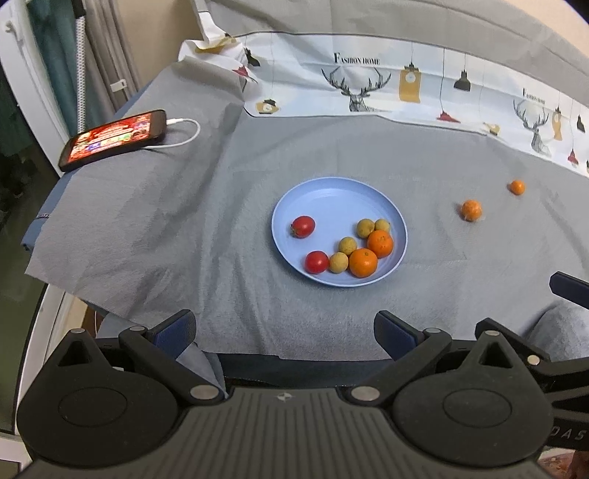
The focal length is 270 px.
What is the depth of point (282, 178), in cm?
47.0
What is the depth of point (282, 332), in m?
0.32
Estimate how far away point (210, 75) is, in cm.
41.6
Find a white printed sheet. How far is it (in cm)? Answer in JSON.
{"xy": [405, 81], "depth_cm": 59.8}
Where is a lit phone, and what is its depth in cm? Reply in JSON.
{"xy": [112, 139], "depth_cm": 28.6}
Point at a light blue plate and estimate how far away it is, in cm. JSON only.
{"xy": [331, 195], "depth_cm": 43.5}
